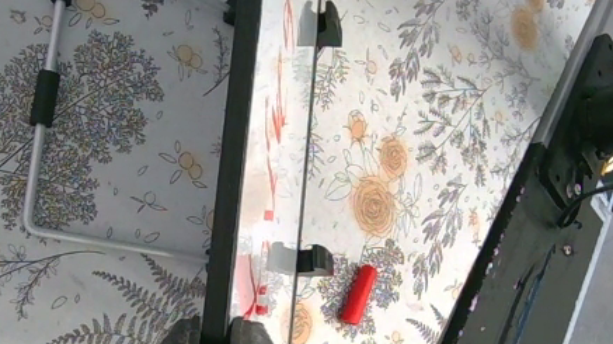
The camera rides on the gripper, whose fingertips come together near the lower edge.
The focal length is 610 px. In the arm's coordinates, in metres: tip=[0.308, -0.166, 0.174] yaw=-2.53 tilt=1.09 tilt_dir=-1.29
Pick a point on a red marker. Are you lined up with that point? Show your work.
Red marker: at (366, 274)
Going straight down, the gripper lands at: (44, 334)
Gap right in the image ≈ 0.205 m
Gap up in the image ≈ 0.040 m
Image right, in the arm's axes = (cos(yaw), sin(yaw)) = (cos(-2.53), sin(-2.53)) = (-0.819, -0.574)
Image up, in the arm's axes = (-sin(yaw), cos(yaw)) = (0.574, -0.819)
Move = gap right × image right + gap up × image up = 0.205 × (-0.819, -0.574) + 0.040 × (0.574, -0.819) = (-0.145, -0.150) m
Target = tip + move = (0.308, -0.166) + (-0.145, -0.150) = (0.163, -0.316) m
Length of the move = √((-0.145)² + (-0.150)²) = 0.209 m
Lined up (within 0.02 m)? 0.209 ≥ 0.02, so no
